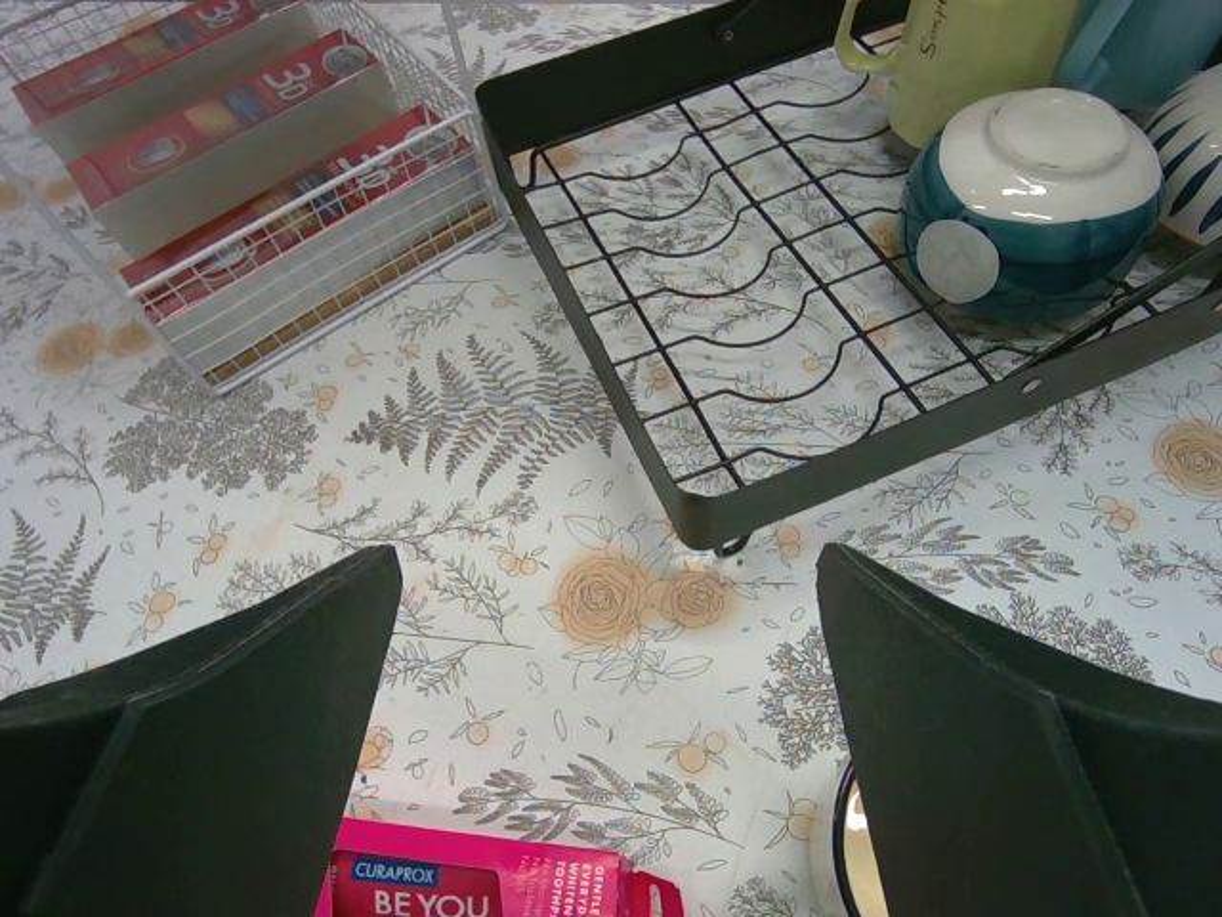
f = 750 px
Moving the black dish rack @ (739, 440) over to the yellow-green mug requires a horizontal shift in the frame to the right.
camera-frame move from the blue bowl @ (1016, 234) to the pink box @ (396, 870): 251 mm to the left, 242 mm down and 59 mm back
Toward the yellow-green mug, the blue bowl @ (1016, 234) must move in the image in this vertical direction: up.
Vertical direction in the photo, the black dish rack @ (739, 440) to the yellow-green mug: up.
